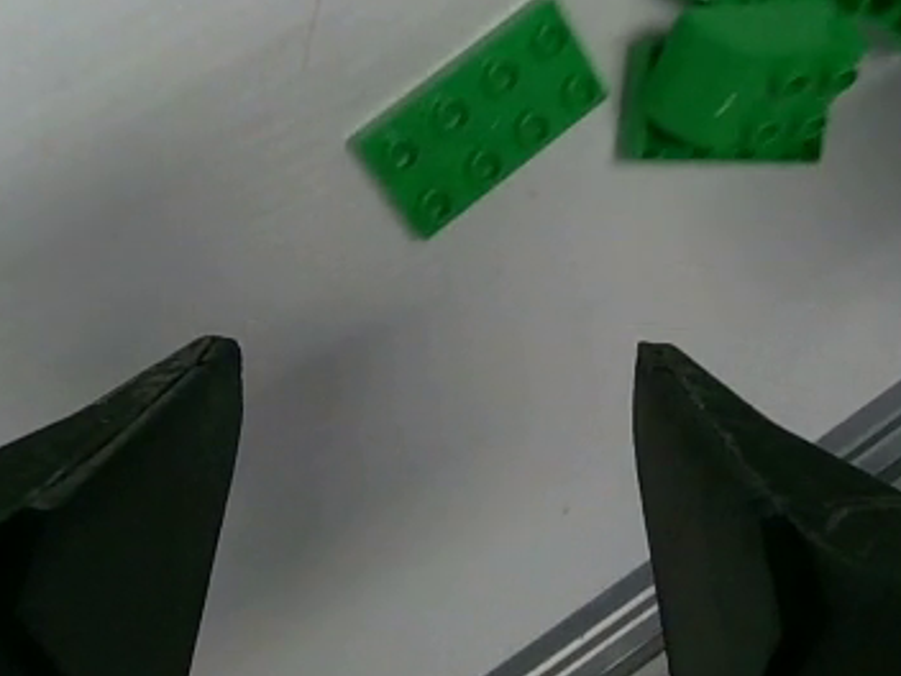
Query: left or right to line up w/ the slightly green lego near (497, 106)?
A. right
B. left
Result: A. right
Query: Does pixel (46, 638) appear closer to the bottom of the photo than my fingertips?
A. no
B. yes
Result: B. yes
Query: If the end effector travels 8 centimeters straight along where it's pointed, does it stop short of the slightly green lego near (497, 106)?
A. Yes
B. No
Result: A. Yes
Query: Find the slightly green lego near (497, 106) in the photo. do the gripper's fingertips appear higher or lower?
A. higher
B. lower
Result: B. lower
